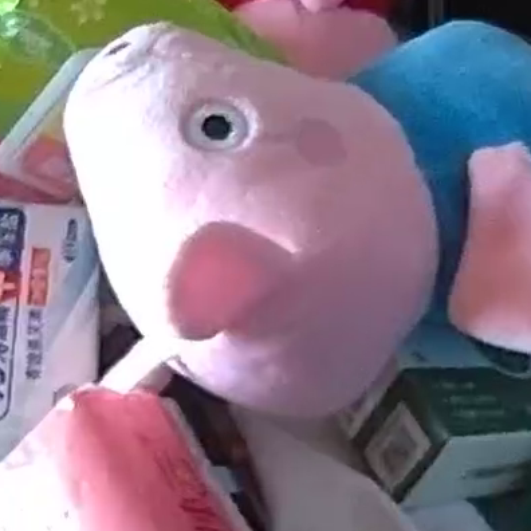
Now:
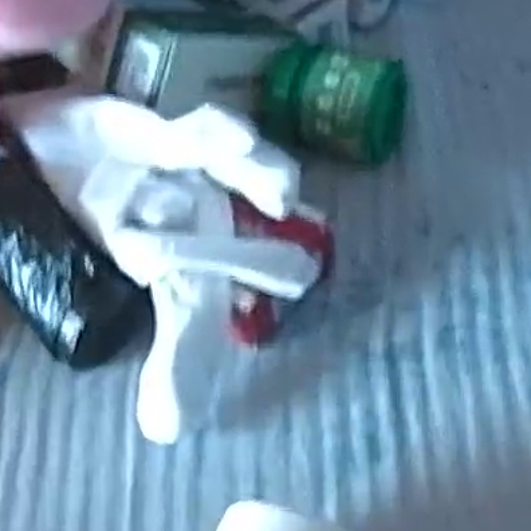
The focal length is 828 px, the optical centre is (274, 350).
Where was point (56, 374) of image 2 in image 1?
out of view
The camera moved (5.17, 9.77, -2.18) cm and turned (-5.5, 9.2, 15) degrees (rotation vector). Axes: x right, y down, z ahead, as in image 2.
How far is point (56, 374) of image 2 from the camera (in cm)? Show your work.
In image 1: out of view, so can't triangulate
Estimated depth ≈ 27.3 cm
